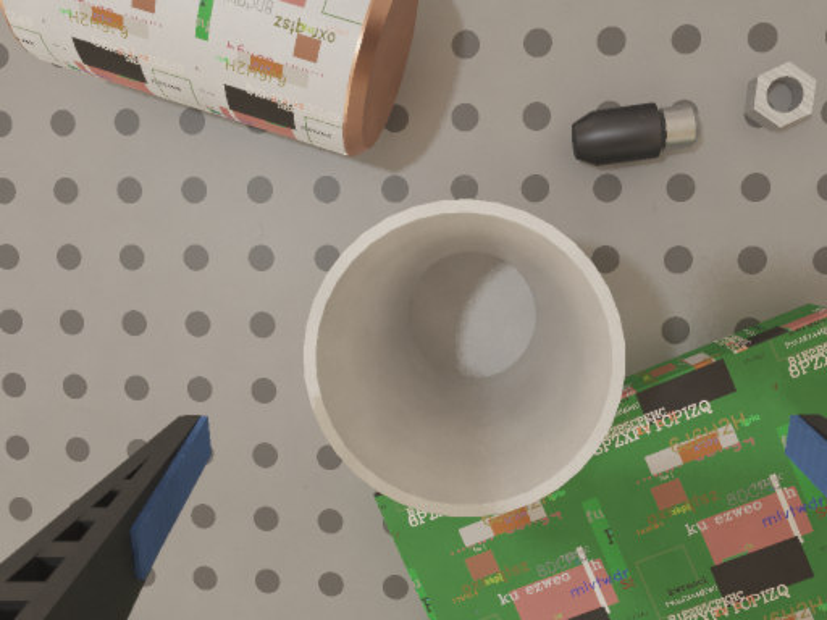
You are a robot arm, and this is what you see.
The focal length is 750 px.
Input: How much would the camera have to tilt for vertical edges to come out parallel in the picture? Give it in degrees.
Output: 82
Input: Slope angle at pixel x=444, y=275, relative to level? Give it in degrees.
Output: 0
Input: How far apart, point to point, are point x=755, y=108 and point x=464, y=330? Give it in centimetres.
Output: 12.7
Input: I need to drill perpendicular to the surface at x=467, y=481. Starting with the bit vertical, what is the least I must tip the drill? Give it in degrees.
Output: 84
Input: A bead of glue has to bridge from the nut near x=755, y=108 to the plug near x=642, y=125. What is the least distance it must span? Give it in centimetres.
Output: 2.0
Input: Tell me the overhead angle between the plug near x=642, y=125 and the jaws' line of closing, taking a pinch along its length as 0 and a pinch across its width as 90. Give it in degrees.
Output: 7
